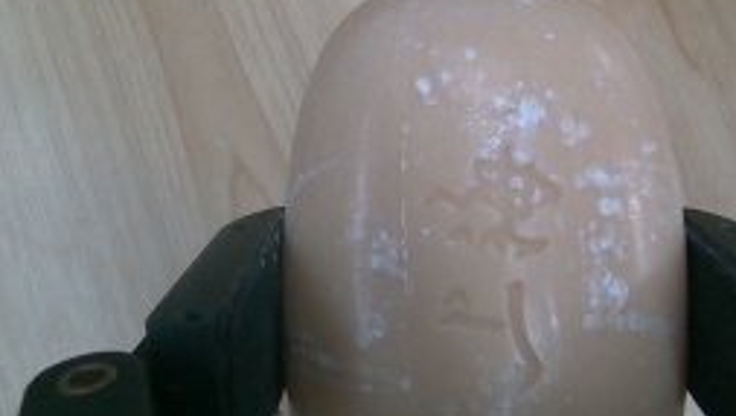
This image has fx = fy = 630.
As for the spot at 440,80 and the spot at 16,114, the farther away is the spot at 16,114.
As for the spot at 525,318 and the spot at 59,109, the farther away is the spot at 59,109.
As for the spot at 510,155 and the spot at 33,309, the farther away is the spot at 33,309.
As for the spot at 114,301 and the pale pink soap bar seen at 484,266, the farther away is the spot at 114,301.
